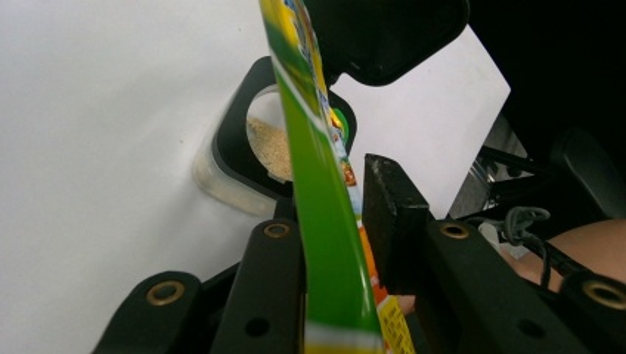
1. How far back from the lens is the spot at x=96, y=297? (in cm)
19 cm.
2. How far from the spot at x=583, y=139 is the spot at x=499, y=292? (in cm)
44 cm.
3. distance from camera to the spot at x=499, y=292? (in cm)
6 cm.
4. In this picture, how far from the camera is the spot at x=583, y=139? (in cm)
38 cm.
